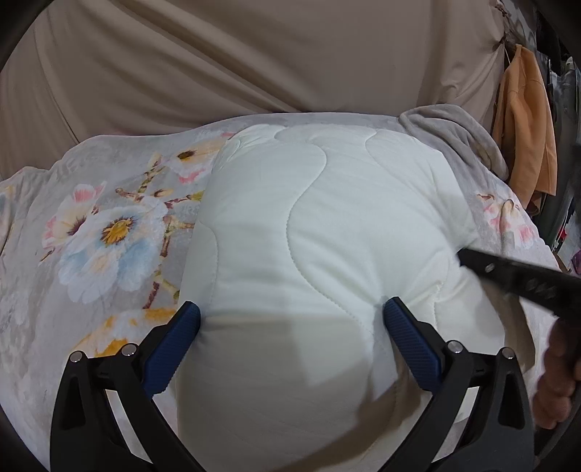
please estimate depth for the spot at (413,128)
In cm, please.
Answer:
approx. 44.7 centimetres
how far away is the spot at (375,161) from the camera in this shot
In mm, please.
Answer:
approx. 154 millimetres
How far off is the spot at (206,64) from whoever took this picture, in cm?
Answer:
approx. 32.2 centimetres
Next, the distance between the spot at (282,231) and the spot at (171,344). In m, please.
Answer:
approx. 0.081 metres
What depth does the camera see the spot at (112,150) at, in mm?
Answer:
approx. 367 millimetres
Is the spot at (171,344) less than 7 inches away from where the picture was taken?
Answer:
yes
